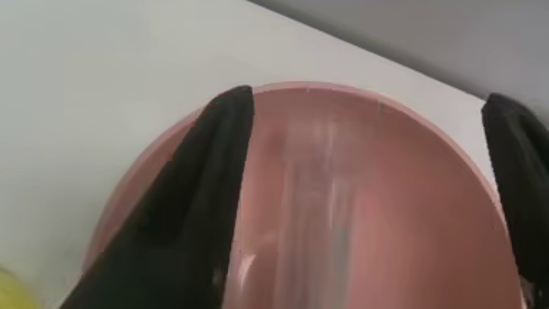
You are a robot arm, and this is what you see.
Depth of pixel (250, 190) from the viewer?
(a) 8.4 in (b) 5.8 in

(a)

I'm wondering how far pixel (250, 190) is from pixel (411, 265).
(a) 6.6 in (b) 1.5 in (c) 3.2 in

(c)

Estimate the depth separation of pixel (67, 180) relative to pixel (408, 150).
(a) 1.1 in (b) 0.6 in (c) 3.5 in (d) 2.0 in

(d)

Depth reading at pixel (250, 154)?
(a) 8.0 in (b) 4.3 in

(a)

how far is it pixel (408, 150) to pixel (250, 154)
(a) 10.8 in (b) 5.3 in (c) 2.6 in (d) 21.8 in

(c)

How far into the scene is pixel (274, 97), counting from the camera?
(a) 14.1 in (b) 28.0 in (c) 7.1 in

(c)

